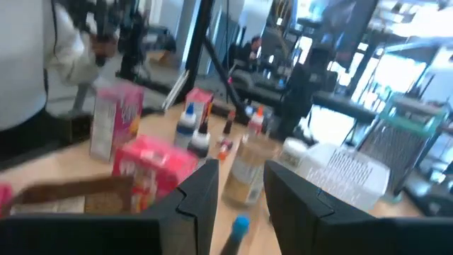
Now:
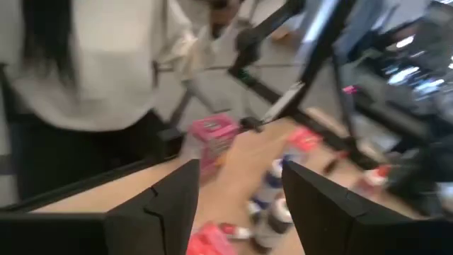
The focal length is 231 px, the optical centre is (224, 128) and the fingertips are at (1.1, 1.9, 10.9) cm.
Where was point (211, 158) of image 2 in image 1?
[125, 121]
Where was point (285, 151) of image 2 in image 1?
[188, 103]
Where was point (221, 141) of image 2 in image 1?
[131, 103]
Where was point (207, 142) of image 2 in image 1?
[118, 101]
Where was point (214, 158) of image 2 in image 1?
[128, 121]
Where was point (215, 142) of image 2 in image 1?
[126, 102]
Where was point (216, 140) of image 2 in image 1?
[126, 100]
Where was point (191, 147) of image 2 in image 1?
[103, 112]
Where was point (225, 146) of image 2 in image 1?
[135, 112]
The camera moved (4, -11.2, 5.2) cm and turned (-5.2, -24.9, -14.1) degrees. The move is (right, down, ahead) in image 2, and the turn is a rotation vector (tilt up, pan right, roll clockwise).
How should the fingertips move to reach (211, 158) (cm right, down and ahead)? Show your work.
Same point in image 1: (125, 121)
Lens distortion: small
Without the rotation = (125, 121) rotated by (5.2, 24.9, 14.1) degrees = (236, 91)
Disparity in y = 91 - 158 = -67 px
Pixels from centre = 91 - 128 = -37 px
Depth = (focal length * move down - pixels from centre * move ahead) / disparity = (231 * (-11.2) - (-37) * 5.2) / (-67) = (-2587.2 - (-192.4)) / (-67) = -2394.8 / (-67) = 35.7 cm
Right of the camera = (x - centre x) * depth / focal length = (211 - 224) * 35.7 / 231 = -2.0 cm
Down from the camera = (y - centre y) * depth / focal length = (158 - 128) * 35.7 / 231 = 4.6 cm
Offset = (right, down, depth) - fingertips = (-2.0, 4.6, 35.7) - (1.1, 1.9, 10.9) = (-3.1, 2.7, 24.8) cm
Between the fingers? no
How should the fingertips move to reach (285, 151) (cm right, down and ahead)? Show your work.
Same point in image 1: (188, 103)
Lens distortion: small
Without the rotation = (188, 103) rotated by (5.2, 24.9, 14.1) degrees = (300, 85)
Disparity in y = 85 - 151 = -66 px
Pixels from centre = 85 - 128 = -43 px
Depth = (focal length * move down - pixels from centre * move ahead) / disparity = (231 * (-11.2) - (-43) * 5.2) / (-66) = (-2587.2 - (-223.6)) / (-66) = -2363.6 / (-66) = 35.8 cm
Right of the camera = (x - centre x) * depth / focal length = (285 - 224) * 35.8 / 231 = 9.5 cm
Down from the camera = (y - centre y) * depth / focal length = (151 - 128) * 35.8 / 231 = 3.6 cm
Offset = (right, down, depth) - fingertips = (9.5, 3.6, 35.8) - (1.1, 1.9, 10.9) = (8.4, 1.7, 24.9) cm
Between the fingers? no
